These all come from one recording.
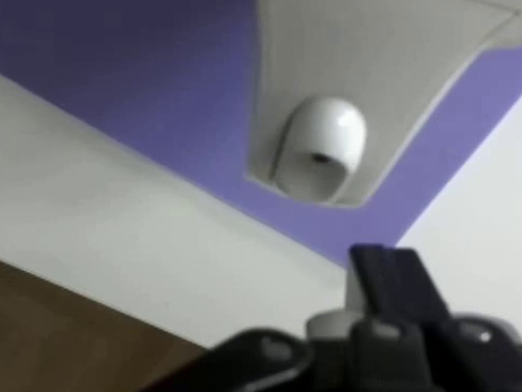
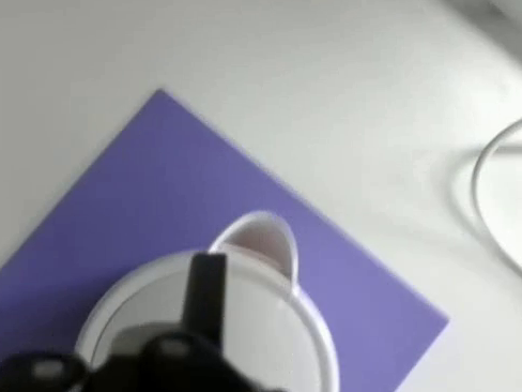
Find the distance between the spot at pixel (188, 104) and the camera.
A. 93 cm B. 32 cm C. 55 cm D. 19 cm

C

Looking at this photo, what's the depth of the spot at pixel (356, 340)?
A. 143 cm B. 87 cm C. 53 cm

C

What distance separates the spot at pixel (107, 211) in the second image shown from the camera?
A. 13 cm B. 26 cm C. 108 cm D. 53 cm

D

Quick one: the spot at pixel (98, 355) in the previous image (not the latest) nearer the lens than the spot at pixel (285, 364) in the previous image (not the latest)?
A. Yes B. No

B

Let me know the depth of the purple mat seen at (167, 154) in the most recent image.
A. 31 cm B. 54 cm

B

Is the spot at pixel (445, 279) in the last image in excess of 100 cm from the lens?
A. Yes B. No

B

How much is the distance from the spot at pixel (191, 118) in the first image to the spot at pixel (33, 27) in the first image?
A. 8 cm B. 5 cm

A

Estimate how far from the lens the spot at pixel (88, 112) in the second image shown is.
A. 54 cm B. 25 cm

A

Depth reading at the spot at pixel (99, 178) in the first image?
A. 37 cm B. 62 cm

A

